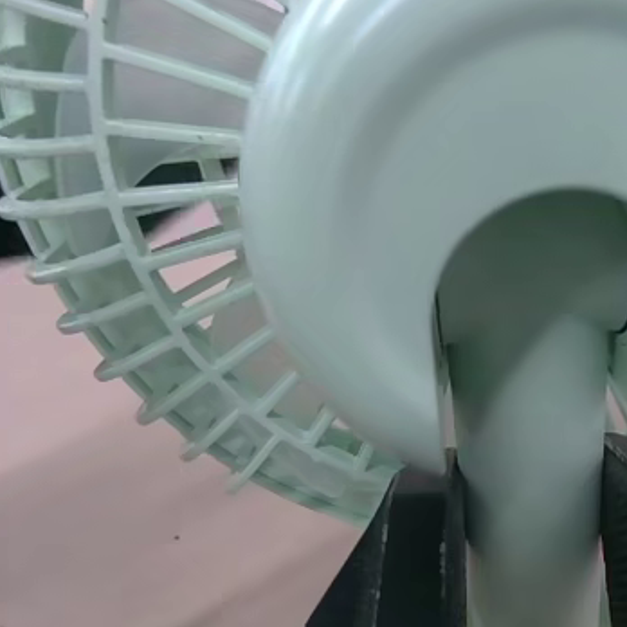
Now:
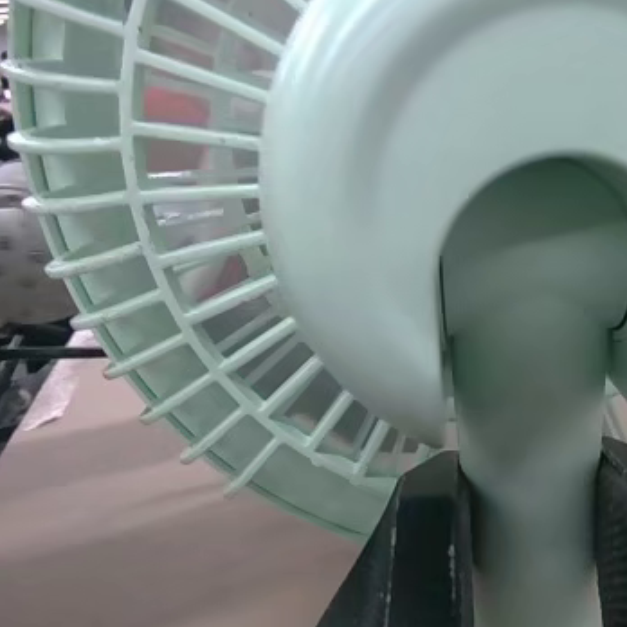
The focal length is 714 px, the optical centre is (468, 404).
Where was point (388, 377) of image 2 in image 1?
moved
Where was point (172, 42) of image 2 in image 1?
moved
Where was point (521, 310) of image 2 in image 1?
moved
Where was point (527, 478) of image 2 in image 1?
moved
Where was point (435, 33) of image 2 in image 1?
moved
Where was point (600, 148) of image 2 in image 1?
moved
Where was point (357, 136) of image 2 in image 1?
moved
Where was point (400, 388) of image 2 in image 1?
moved
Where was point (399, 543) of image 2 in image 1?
on the gripper
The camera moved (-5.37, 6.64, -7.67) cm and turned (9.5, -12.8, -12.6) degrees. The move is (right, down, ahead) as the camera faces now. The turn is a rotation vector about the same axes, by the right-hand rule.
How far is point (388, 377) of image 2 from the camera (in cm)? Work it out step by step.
Same point in image 1: it moved, so can't triangulate
Depth by eye ≈ 6.5 cm
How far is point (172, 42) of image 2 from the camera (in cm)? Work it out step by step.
Same point in image 1: it moved, so can't triangulate
Depth by eye ≈ 9.3 cm
